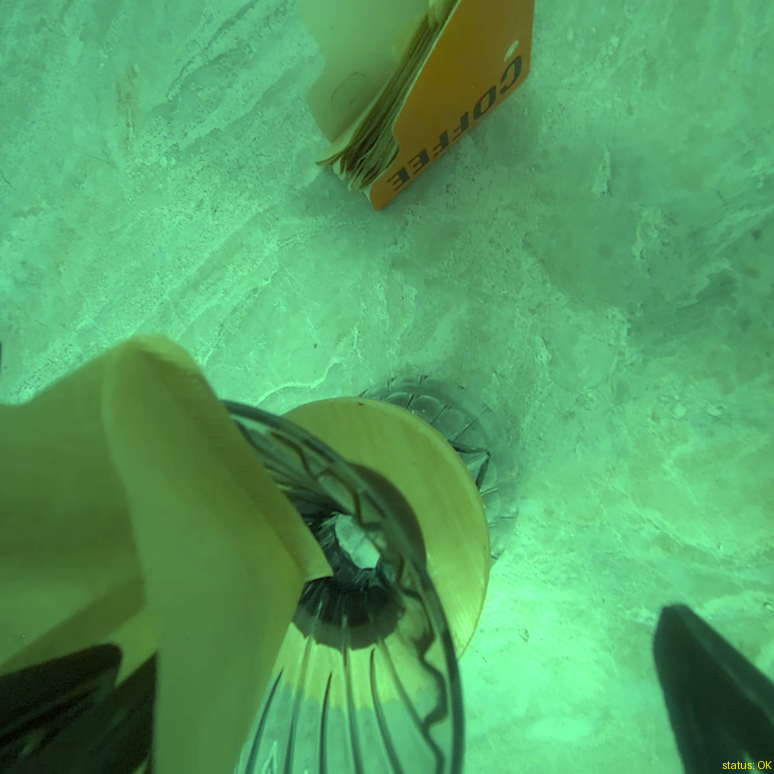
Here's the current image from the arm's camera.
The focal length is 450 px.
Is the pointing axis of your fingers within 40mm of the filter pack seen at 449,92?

no

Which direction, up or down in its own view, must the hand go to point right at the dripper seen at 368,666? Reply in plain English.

Go down.

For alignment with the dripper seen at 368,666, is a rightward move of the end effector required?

no

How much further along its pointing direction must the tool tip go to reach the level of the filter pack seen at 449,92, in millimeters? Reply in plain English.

169mm along the approach axis.

